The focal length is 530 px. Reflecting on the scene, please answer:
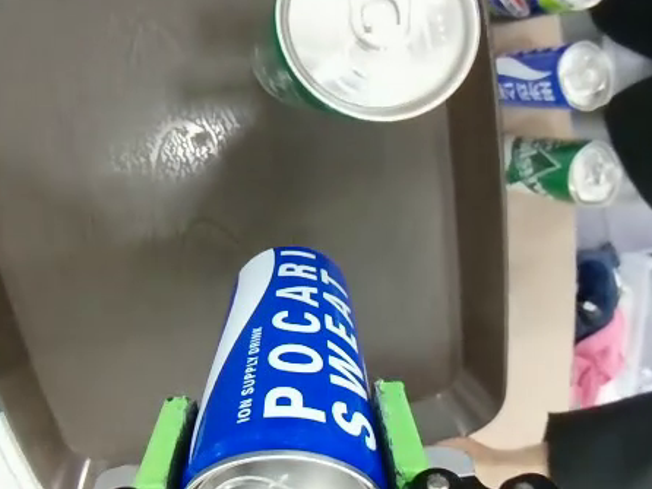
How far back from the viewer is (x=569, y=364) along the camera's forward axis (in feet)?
1.841

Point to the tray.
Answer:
[65,212]

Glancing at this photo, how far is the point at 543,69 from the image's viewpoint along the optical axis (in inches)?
14.12

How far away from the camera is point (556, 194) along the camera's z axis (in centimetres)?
38.3

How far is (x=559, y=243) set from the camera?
1.702ft

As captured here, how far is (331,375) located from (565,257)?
0.470m

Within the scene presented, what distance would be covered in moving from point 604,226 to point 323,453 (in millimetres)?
1659

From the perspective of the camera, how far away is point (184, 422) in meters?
0.125

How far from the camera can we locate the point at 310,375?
0.125 m

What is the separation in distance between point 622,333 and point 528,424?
1.173 meters

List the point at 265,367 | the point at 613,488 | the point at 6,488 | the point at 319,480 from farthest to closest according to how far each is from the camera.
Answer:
the point at 6,488 > the point at 613,488 > the point at 265,367 > the point at 319,480

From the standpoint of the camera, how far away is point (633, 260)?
1.522 metres

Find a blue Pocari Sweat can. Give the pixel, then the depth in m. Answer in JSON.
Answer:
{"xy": [298, 387], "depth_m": 0.119}

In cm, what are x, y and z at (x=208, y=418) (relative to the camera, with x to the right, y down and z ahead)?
(-2.7, 4.0, 11.6)

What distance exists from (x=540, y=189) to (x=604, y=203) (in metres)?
0.054

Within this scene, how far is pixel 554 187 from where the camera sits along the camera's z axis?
1.250ft

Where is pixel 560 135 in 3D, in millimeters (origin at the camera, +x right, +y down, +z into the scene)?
(234, -112, 491)

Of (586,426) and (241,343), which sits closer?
(241,343)

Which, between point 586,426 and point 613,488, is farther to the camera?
point 586,426
